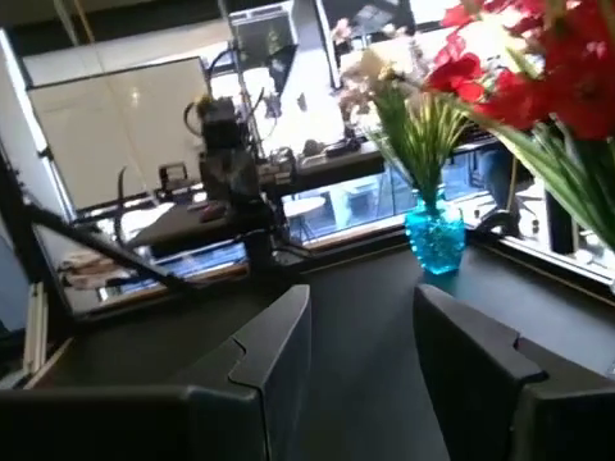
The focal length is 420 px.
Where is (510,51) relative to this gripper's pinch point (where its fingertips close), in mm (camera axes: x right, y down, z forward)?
(86, -109, 94)

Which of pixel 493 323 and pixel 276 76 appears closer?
pixel 493 323

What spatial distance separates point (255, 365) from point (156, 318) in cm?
72.2

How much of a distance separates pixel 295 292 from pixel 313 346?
1.420ft

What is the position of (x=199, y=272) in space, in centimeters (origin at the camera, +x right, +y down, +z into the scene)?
(-21.7, 8.4, 84.9)

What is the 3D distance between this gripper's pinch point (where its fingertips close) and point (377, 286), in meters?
0.541

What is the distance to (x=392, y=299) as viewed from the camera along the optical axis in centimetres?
58.0

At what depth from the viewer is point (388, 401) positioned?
38.1 centimetres

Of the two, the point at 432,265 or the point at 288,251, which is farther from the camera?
the point at 288,251

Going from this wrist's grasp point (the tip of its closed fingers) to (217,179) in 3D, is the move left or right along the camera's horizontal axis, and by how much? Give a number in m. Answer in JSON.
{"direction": "left", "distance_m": 0.125}

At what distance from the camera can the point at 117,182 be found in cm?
326.0

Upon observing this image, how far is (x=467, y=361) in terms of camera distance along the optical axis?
2.85 inches

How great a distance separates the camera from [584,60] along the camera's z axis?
18.3 cm

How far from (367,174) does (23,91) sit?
3029mm

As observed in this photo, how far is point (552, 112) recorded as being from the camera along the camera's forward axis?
18.9 cm

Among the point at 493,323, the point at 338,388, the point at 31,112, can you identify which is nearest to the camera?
the point at 493,323

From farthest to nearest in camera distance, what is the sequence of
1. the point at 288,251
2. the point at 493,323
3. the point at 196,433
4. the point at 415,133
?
the point at 288,251, the point at 415,133, the point at 493,323, the point at 196,433

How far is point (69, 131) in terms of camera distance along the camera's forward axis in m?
3.162

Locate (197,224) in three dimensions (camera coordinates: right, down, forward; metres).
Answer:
(-0.284, -0.015, 1.100)

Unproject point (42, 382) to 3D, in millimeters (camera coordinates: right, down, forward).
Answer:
(-373, 214, 598)

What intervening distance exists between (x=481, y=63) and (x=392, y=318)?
36.7 cm

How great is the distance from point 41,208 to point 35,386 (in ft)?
0.945

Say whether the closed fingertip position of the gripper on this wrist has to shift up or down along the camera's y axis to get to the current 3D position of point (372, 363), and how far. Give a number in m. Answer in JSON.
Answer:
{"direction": "down", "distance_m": 0.125}

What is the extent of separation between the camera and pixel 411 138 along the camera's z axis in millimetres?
569

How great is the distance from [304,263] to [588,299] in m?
0.454

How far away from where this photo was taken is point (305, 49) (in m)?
3.227

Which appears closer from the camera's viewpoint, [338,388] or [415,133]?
[338,388]
